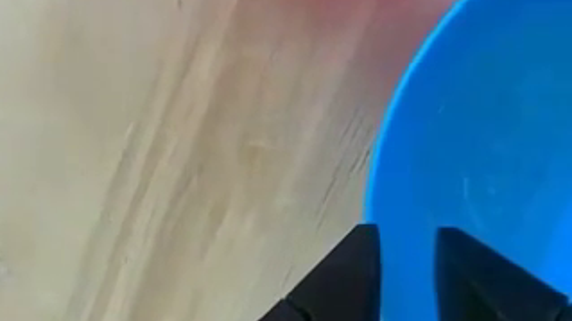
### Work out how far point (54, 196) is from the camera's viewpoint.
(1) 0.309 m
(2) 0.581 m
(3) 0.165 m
3

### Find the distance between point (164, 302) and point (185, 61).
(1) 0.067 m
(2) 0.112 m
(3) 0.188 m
1

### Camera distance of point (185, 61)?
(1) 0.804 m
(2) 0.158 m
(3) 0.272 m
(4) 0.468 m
2

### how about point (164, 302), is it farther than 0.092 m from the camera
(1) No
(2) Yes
2

